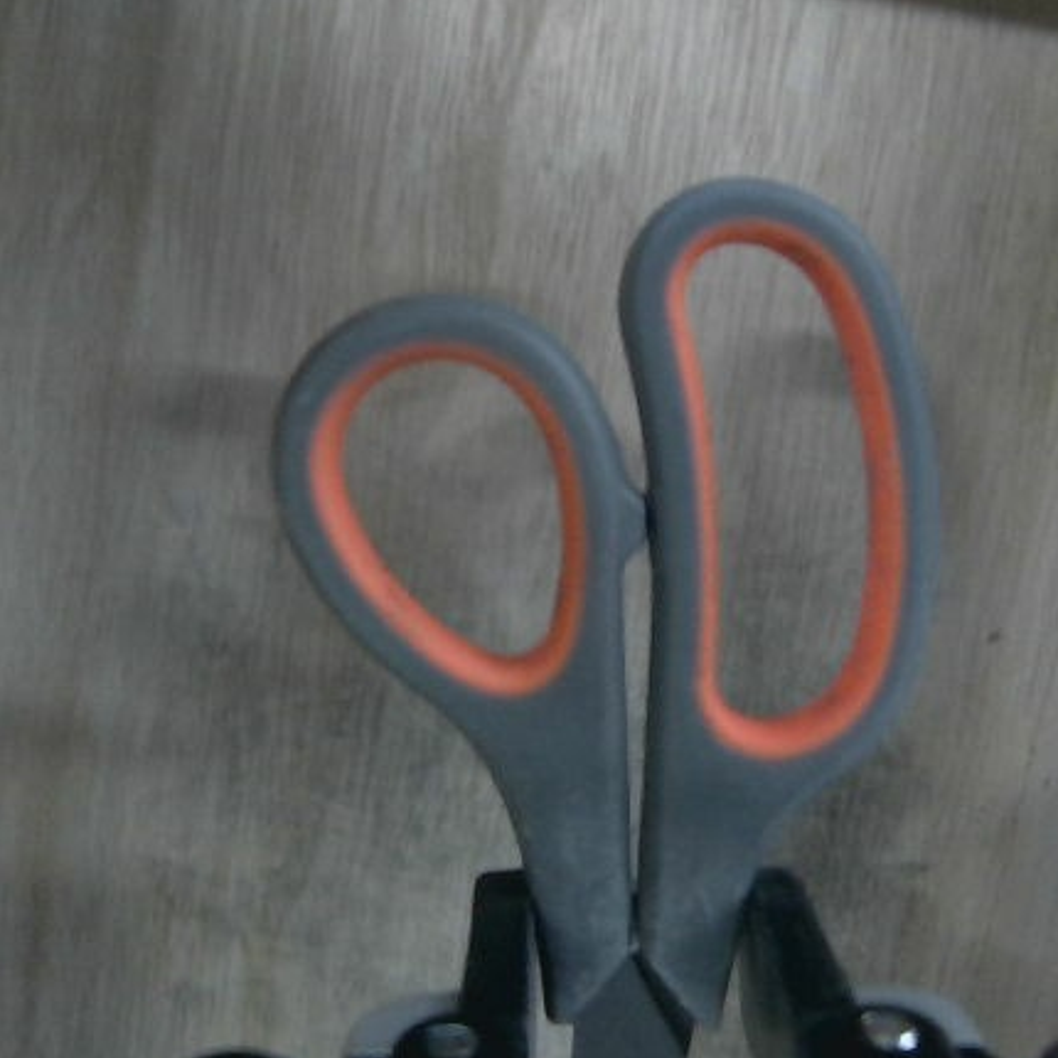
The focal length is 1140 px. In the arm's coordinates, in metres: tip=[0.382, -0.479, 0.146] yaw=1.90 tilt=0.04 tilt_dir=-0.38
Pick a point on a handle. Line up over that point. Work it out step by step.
Handle: at (729, 768)
Where the gripper would land: (636, 944)
Offset right in the image ≈ 0.012 m
Offset up in the image ≈ 0.031 m
Image right, in the arm's axes = (cos(yaw), sin(yaw)) = (cos(1.90), sin(1.90)) = (-0.323, 0.946)
Image up, in the arm's axes = (-sin(yaw), cos(yaw)) = (-0.946, -0.323)
Move = offset right × image right + offset up × image up = 0.012 × (-0.323, 0.946) + 0.031 × (-0.946, -0.323) = (-0.033, 0.001) m
Target = tip + move = (0.382, -0.479) + (-0.033, 0.001) = (0.349, -0.478) m
Length of the move = √((-0.033)² + 0.001²) = 0.033 m
Lined up to begin with (within 0.02 m)? 0.033 ≥ 0.02, so no
